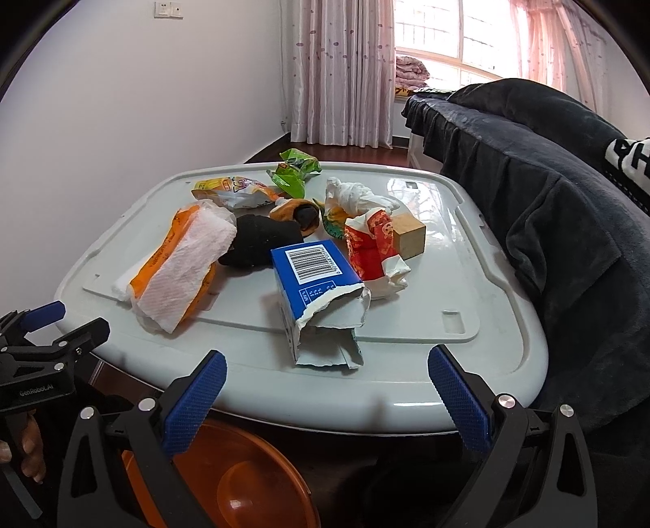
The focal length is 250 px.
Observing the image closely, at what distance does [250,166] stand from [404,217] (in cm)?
36.3

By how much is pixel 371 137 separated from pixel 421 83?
69.1 centimetres

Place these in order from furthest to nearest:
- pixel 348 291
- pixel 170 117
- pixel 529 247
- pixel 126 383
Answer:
pixel 170 117 → pixel 126 383 → pixel 529 247 → pixel 348 291

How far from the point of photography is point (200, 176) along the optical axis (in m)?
0.469

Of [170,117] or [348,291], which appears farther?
[170,117]

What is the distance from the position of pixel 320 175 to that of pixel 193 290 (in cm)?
32.9

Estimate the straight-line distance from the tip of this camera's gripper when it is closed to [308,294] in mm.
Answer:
36

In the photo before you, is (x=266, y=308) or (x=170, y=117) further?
(x=170, y=117)

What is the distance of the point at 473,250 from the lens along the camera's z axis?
273 mm

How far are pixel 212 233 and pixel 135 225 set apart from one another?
0.963 feet

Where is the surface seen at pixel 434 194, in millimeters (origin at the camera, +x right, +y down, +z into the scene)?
(182, -149, 377)

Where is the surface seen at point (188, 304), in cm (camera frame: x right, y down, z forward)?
(-11.4, 1.7, 18.3)

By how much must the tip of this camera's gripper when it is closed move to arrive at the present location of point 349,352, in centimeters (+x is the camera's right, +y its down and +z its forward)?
(1.5, 1.3, 4.4)

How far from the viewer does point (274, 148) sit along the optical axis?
1634mm

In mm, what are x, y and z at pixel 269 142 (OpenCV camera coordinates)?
(-420, -1015, 1575)

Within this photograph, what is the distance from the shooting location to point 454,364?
8.8 centimetres

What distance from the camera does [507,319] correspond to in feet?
0.646

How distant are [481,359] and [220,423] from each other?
25.4 centimetres

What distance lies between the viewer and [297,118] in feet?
5.476

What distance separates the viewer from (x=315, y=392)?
159 millimetres

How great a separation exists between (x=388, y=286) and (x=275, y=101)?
1893 millimetres

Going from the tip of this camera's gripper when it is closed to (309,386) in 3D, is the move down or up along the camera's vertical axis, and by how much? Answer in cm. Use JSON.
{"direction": "down", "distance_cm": 3.5}

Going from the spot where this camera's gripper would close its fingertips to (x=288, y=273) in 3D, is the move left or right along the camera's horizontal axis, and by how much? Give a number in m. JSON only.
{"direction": "left", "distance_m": 0.027}

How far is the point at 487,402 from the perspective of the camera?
64mm

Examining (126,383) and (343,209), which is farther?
(126,383)

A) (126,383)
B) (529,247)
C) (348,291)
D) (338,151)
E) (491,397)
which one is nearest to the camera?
(491,397)

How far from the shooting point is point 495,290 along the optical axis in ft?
0.740
